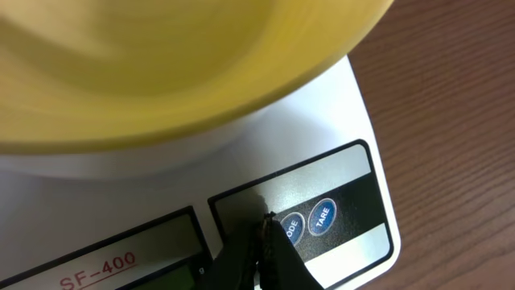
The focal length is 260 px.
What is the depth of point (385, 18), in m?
0.14
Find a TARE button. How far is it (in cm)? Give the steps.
Pixel: (323, 216)
Opposite edges: (313, 235), (331, 199)
Size in pixels = √((331 − 313)² + (235 − 199)²) = 40 px
Physical size ≈ 1.6 cm
Distance from the camera = focal length × physical size / size in pixels = 260 × 1.6 / 40 = 10.4 cm
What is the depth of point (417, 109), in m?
0.14
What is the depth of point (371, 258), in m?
0.11
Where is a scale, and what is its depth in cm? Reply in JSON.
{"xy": [129, 234], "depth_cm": 8.5}
